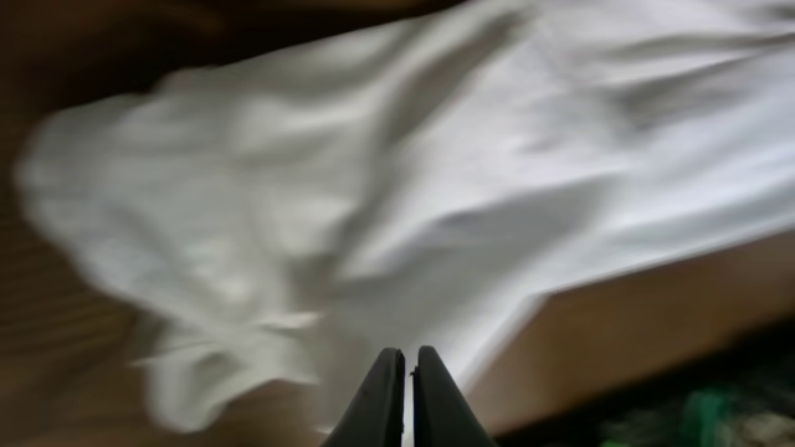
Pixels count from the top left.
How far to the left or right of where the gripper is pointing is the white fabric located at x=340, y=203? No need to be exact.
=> 3 centimeters left.
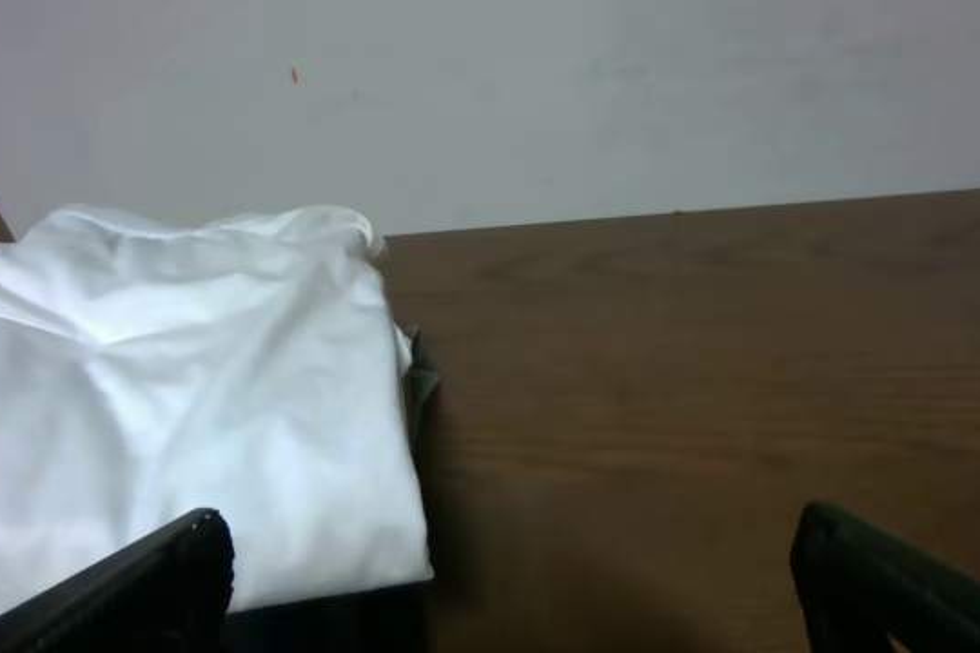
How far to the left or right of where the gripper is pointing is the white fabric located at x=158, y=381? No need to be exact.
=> 13 centimeters left.
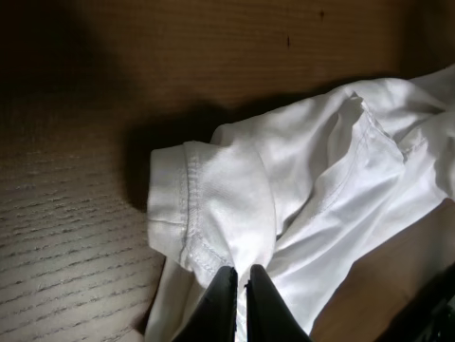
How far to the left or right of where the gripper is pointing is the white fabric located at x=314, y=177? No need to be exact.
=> 5 centimeters right.
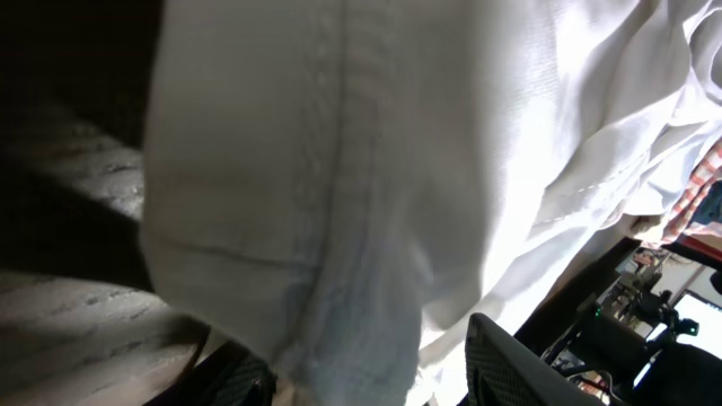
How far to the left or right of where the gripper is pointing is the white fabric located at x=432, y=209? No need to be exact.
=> 1 centimeter right.
